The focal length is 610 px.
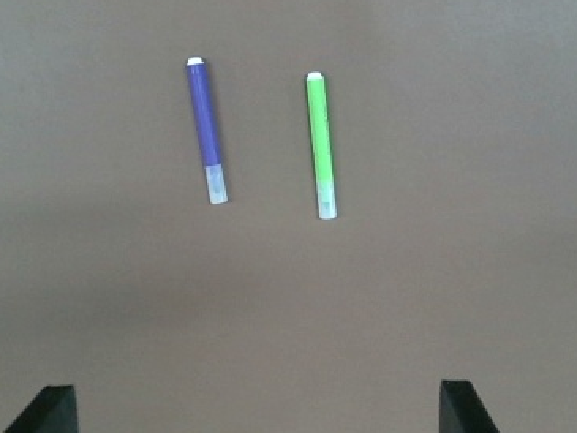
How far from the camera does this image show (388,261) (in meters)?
0.58

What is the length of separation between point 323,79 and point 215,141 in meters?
0.11

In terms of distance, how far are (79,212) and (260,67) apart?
0.21 meters

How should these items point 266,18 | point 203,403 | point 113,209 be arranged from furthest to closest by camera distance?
point 203,403
point 113,209
point 266,18

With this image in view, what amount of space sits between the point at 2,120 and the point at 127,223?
5.77 inches

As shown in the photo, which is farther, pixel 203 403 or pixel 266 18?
pixel 203 403

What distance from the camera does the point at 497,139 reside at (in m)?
0.55

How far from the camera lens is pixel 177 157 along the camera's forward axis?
56.1cm

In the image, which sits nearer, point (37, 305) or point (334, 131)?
point (334, 131)

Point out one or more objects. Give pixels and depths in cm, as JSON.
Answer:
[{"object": "green pen", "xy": [323, 141], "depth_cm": 54.8}, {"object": "purple pen", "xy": [206, 128], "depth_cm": 54.9}]

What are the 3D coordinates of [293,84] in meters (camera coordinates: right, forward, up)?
(0.004, 0.545, 0.119)

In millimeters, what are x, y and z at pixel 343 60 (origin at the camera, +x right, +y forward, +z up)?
(50, 539, 140)

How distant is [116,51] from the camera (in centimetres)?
54.1

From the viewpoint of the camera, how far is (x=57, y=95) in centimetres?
55.1

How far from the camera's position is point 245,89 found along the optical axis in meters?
0.55

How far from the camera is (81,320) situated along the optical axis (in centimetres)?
59.7

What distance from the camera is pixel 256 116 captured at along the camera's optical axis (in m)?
0.55

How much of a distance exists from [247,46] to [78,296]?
0.28 metres
